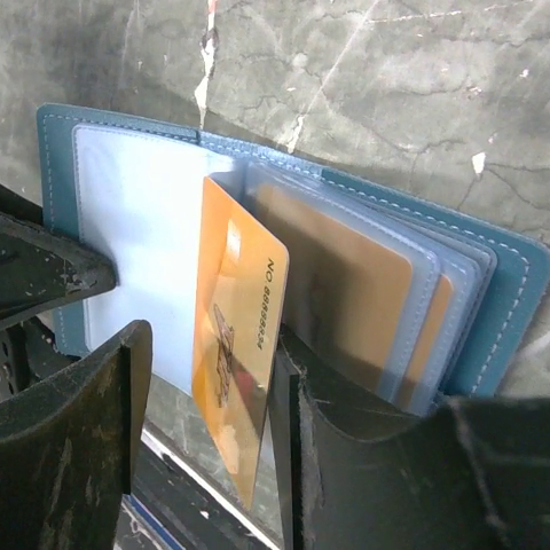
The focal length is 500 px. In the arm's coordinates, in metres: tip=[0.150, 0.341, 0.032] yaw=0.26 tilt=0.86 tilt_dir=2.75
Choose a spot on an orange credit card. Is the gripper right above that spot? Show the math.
Orange credit card: at (244, 258)
Where the gripper would land: (215, 331)
Offset right in the picture ≈ 0.013 m
Offset up in the picture ≈ 0.026 m
Picture right, in the arm's axes = (cos(yaw), sin(yaw)) = (cos(0.26), sin(0.26)) = (0.966, 0.257)
Picture up, in the arm's axes = (-sin(yaw), cos(yaw)) = (-0.257, 0.966)
Move = offset right * picture right + offset up * picture up = 0.013 * (0.966, 0.257) + 0.026 * (-0.257, 0.966) = (0.006, 0.028) m
Target = tip + move = (0.150, 0.341) + (0.006, 0.028) = (0.156, 0.369) m
Distance to move = sqrt(0.006^2 + 0.028^2) = 0.029 m
Lined up (within 0.02 m)? 0.029 >= 0.02, so no
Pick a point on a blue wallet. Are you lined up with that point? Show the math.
Blue wallet: at (105, 148)
Where the gripper would land: (215, 331)
Offset right in the picture ≈ -0.052 m
Offset up in the picture ≈ 0.049 m
Picture right, in the arm's axes = (cos(yaw), sin(yaw)) = (cos(0.26), sin(0.26)) = (0.966, 0.257)
Picture up, in the arm's axes = (-sin(yaw), cos(yaw)) = (-0.257, 0.966)
Move = offset right * picture right + offset up * picture up = -0.052 * (0.966, 0.257) + 0.049 * (-0.257, 0.966) = (-0.063, 0.034) m
Target = tip + move = (0.150, 0.341) + (-0.063, 0.034) = (0.087, 0.375) m
Distance to move = sqrt((-0.063)^2 + 0.034^2) = 0.072 m
Lined up (within 0.02 m)? 0.072 >= 0.02, so no
